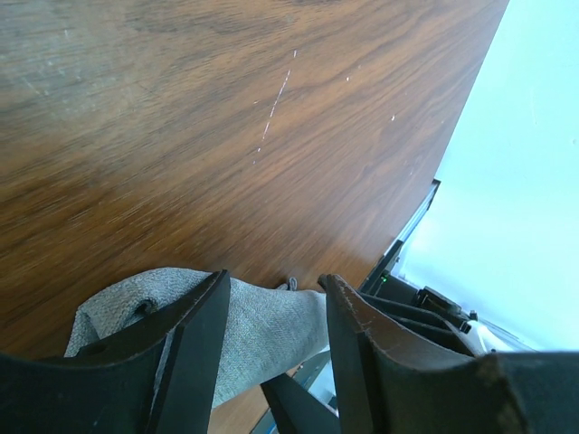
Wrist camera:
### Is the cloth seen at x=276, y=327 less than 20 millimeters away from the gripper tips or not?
no

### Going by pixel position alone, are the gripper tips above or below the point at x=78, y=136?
below

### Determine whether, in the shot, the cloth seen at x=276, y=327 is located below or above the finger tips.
below

